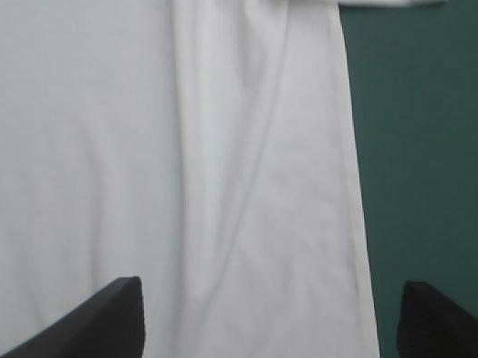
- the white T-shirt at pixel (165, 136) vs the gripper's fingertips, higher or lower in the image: higher
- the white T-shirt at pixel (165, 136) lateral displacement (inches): left 2.9
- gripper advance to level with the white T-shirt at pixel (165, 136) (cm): 20.4
